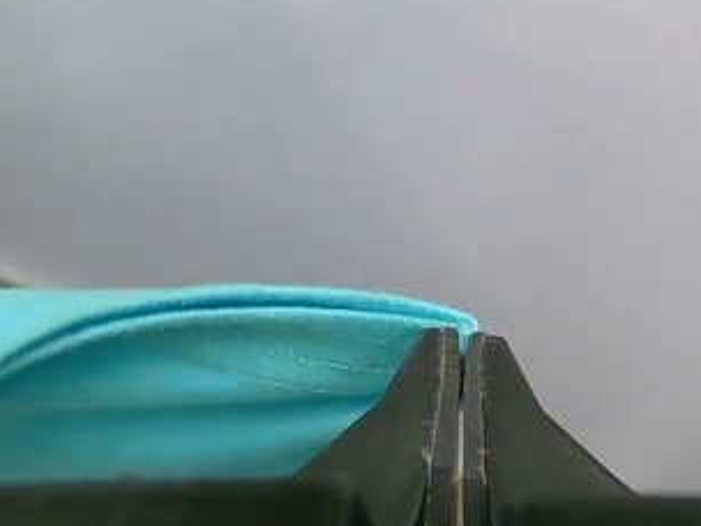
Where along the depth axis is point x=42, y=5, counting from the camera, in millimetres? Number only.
754

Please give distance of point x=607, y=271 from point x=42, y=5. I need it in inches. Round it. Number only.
20

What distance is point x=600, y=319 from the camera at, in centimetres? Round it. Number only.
74

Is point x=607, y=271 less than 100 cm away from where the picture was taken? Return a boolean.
true

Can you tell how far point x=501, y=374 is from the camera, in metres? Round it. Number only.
0.12

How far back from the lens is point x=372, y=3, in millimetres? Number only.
656

